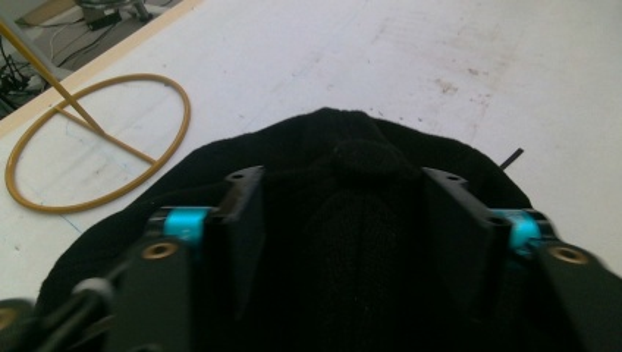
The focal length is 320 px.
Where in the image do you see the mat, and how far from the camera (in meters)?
(179, 116), 0.277 meters

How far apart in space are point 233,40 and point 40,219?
0.783 feet

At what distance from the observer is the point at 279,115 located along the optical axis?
0.859ft

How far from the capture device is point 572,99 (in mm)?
232

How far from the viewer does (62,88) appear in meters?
0.23

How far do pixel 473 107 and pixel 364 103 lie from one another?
8.2 centimetres

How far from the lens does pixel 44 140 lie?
0.920 feet

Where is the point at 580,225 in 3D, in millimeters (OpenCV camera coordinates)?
(151, 28, 175)

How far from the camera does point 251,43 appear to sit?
332mm

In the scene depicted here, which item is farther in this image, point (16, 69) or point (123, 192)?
point (16, 69)

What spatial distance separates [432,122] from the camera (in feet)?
0.77

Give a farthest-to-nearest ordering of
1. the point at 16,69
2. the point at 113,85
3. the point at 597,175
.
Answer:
1. the point at 16,69
2. the point at 113,85
3. the point at 597,175

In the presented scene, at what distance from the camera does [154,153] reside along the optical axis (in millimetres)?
254

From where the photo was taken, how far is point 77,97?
1.020 feet

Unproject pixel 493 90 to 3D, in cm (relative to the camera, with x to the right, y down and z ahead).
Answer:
(14.4, -6.7, 24.8)

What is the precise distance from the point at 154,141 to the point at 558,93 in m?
0.32

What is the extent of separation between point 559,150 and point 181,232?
23.8cm

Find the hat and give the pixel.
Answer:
[352, 138]

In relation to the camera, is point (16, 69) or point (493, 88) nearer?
point (493, 88)
